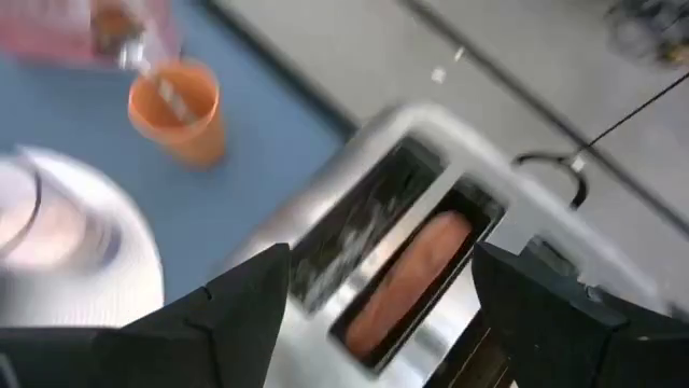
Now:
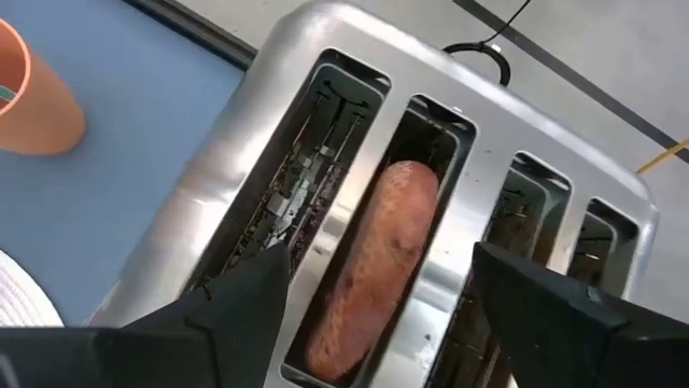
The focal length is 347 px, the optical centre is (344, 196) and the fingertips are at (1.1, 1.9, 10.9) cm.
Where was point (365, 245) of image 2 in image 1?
[406, 258]
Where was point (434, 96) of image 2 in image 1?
[477, 181]
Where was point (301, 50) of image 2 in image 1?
[390, 133]
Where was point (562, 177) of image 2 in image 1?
[571, 263]
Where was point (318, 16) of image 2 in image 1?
[409, 111]
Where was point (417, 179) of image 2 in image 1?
[451, 228]
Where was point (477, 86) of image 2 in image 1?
[517, 181]
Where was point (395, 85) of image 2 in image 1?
[450, 169]
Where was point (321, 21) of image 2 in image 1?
[410, 115]
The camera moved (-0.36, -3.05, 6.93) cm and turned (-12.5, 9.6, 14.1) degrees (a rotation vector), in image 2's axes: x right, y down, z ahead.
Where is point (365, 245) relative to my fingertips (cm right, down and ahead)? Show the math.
In image 1: (406, 258)
Lens distortion: small
Corrected for the turn = (406, 258) rotated by (12.5, -9.6, -14.1) degrees = (351, 172)
Shift in y = 172 - 245 = -73 px
Pixels from centre = 172 - 196 = -24 px
Depth = (focal length * move down - pixels from centre * move ahead) / shift = (347 * (-3.05) - (-24) * 6.93) / (-73) = (-1058.35 - (-166.32)) / (-73) = -892.03 / (-73) = 12.2 cm
Right of the camera = (x - centre x) * depth / focal length = (365 - 344) * 12.2 / 347 = 0.7 cm
Down from the camera = (y - centre y) * depth / focal length = (245 - 196) * 12.2 / 347 = 1.7 cm
From the fingertips = (right, down, depth) - fingertips = (0.7, 1.7, 12.2) - (1.1, 1.9, 10.9) = (-0.4, -0.2, 1.3) cm
Between the fingers? maybe
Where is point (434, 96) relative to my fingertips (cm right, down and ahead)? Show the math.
In image 1: (477, 181)
Lens distortion: small
Corrected for the turn = (477, 181) rotated by (12.5, -9.6, -14.1) degrees = (402, 81)
Shift in x = 402 - 434 = -32 px
Pixels from centre = 402 - 344 = 58 px
Depth = (focal length * move right - pixels from centre * move ahead) / shift = (347 * (-0.36) - 58 * 6.93) / (-32) = (-124.92 - 401.94) / (-32) = -526.86 / (-32) = 16.5 cm
Right of the camera = (x - centre x) * depth / focal length = (434 - 344) * 16.5 / 347 = 4.3 cm
Down from the camera = (y - centre y) * depth / focal length = (96 - 196) * 16.5 / 347 = -4.8 cm
From the fingertips = (right, down, depth) - fingertips = (4.3, -4.8, 16.5) - (1.1, 1.9, 10.9) = (3.2, -6.7, 5.6) cm
Between the fingers? no
